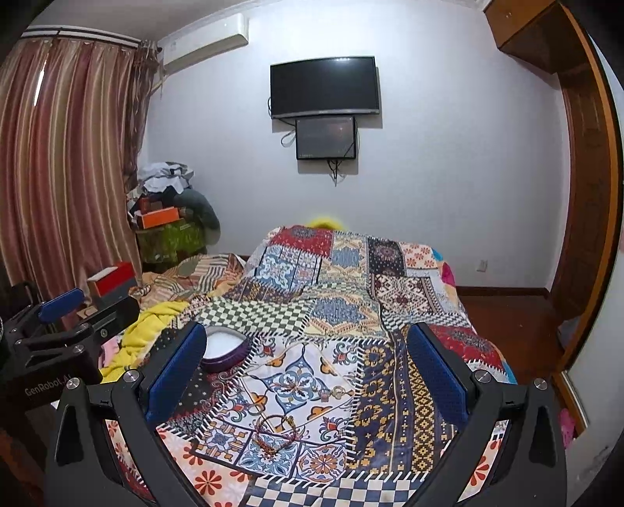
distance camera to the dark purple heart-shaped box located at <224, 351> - 0.390 metres
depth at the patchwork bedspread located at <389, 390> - 0.287 metres
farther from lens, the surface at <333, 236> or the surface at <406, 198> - the surface at <406, 198>
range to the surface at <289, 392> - 0.338 metres
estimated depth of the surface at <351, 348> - 0.403 metres
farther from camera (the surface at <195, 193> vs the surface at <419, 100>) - the surface at <195, 193>
